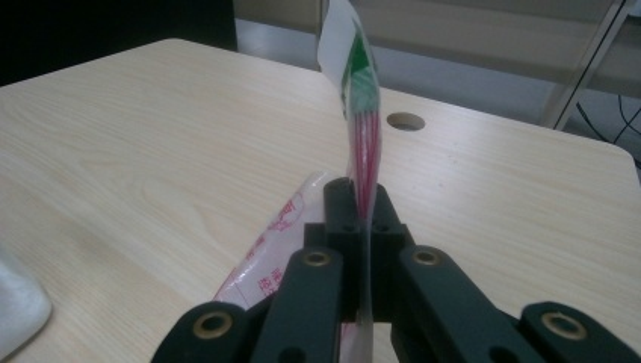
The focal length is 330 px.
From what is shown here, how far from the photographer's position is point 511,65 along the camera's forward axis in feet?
4.783

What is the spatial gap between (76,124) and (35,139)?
0.045 meters

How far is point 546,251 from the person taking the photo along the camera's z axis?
267mm

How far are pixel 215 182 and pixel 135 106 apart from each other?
0.220 m

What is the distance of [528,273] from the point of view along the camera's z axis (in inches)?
9.85

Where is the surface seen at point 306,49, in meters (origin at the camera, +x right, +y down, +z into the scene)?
(-0.081, -0.774, 1.920)

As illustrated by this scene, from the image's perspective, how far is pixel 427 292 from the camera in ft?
0.197

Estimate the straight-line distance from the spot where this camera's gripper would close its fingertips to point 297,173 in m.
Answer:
0.233

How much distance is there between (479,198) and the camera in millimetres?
315

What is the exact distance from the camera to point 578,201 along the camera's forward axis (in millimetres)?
315

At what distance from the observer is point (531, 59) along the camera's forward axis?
4.601 feet

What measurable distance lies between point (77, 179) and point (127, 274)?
0.495 feet

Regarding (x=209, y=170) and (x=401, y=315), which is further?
(x=209, y=170)

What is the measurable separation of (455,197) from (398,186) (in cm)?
5.5

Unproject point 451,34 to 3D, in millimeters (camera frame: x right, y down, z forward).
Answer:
(605, -679, 1507)

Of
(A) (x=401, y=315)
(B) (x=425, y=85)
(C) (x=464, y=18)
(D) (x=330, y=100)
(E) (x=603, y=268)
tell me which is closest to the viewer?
(A) (x=401, y=315)

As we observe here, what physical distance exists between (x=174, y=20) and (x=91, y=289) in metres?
1.140

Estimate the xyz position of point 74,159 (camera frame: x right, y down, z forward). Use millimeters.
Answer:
(-268, -24, 356)

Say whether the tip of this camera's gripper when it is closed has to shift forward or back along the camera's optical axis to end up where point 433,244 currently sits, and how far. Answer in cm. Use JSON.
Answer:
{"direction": "forward", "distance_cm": 15.8}

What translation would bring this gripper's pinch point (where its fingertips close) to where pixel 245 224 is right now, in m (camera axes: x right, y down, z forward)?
(-0.073, 0.031, 0.172)

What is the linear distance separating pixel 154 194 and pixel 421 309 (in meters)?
0.309

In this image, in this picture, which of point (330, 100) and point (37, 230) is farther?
point (330, 100)

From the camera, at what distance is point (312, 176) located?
335 millimetres

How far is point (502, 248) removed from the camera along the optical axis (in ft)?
0.881

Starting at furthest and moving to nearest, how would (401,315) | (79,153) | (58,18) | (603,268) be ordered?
(58,18)
(79,153)
(603,268)
(401,315)

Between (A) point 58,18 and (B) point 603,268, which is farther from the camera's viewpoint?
(A) point 58,18

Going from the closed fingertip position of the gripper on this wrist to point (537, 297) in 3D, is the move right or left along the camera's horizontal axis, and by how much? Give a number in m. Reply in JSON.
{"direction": "right", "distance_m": 0.147}
